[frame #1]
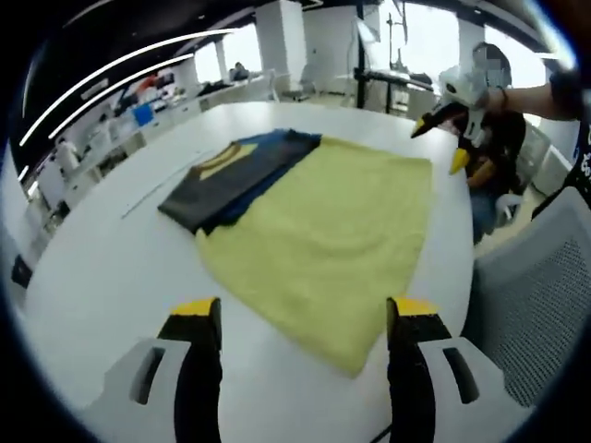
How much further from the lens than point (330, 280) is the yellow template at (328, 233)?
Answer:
Approx. 41 millimetres.
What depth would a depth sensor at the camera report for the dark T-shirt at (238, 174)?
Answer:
Approx. 323 millimetres.
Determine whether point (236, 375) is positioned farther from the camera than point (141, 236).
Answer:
Nope.
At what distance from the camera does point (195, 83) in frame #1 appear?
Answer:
Approx. 4311 millimetres.
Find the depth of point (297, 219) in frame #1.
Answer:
Approx. 238 millimetres.
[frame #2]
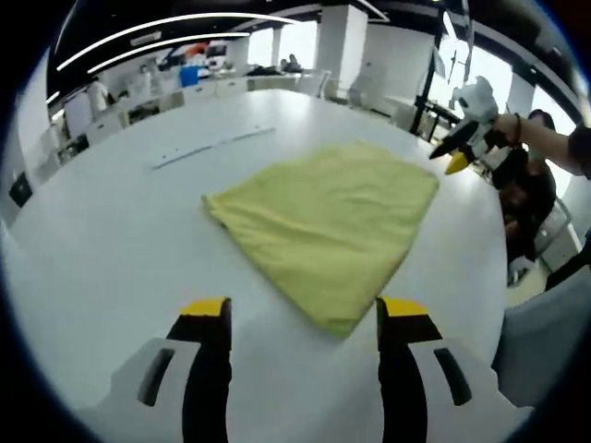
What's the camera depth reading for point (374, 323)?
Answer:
Approx. 139 millimetres.
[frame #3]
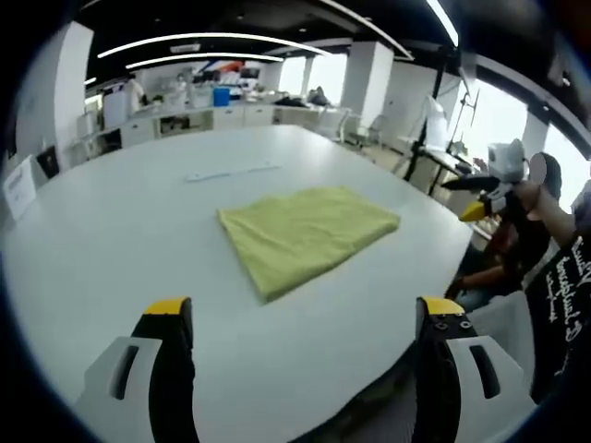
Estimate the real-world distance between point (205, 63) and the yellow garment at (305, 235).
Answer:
Approx. 7026 millimetres.
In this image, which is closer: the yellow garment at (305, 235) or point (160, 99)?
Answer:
The yellow garment at (305, 235).
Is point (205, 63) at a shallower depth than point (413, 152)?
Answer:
Nope.
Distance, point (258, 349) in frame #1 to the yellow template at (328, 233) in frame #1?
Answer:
Approx. 142 millimetres.
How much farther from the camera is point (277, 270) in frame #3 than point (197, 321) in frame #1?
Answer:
213 millimetres.
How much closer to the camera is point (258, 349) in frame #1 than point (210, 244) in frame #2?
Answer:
46 millimetres.
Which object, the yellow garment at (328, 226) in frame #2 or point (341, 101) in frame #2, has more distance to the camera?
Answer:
Point (341, 101) in frame #2.
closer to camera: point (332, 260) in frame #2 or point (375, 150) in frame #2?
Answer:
Point (332, 260) in frame #2.
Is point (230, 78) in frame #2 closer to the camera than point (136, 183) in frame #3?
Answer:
Nope.
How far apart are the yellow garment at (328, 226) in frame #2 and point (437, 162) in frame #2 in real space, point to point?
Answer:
Approx. 422 millimetres.
